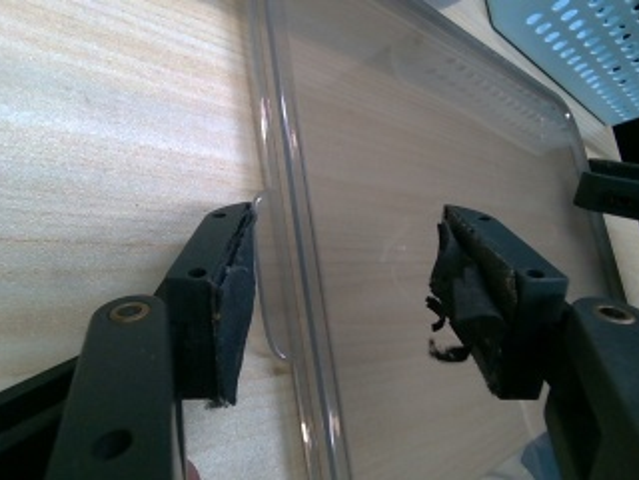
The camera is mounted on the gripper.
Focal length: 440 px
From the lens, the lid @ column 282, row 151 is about 5.0 inches away.
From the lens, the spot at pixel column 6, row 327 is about 3.0 inches away.
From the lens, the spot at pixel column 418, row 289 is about 6.2 inches away.
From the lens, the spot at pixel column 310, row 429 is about 4.5 inches away.
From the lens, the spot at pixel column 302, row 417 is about 4.4 inches away.
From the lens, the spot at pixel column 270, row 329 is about 4.4 inches away.
